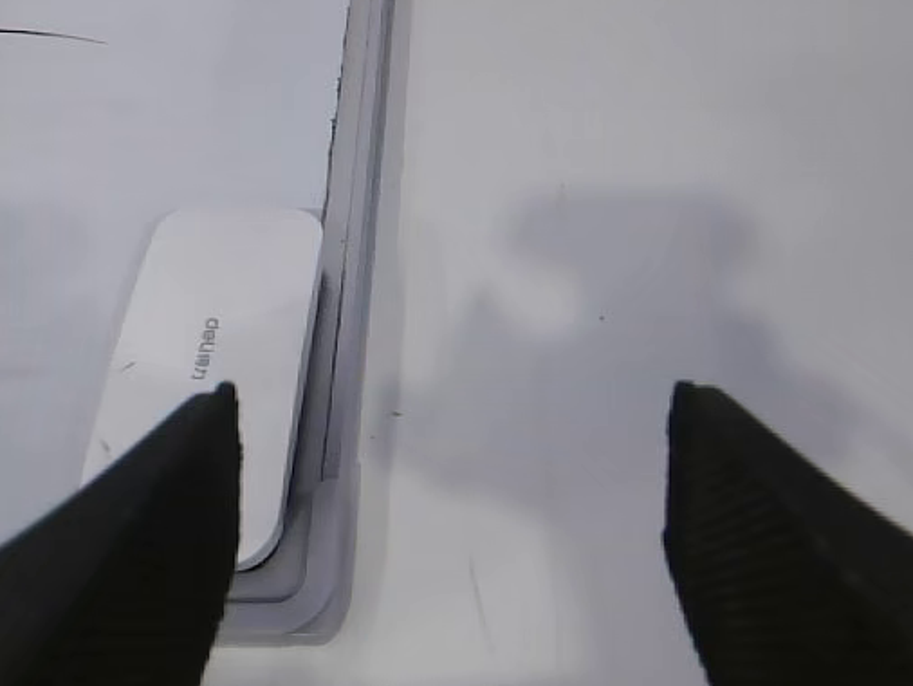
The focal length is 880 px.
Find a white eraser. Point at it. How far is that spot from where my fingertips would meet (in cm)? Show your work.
Where the fingertips would meet: pixel (450, 447), depth ≈ 12.1 cm
White eraser: pixel (224, 295), depth ≈ 30.6 cm
Ahead = object depth − fingertip depth = 30.6 − 12.1 = 18.5 cm
Right of the fingertips ≈ -8.0 cm
Down from the fingertips ≈ -1.4 cm
Distance = √(ahead² + right² + down²) = √(18.5² + (-8.0)² + (-1.4)²) = 20.2 cm
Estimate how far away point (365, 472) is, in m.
0.32
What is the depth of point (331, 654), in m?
0.28
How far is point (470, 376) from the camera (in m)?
0.34
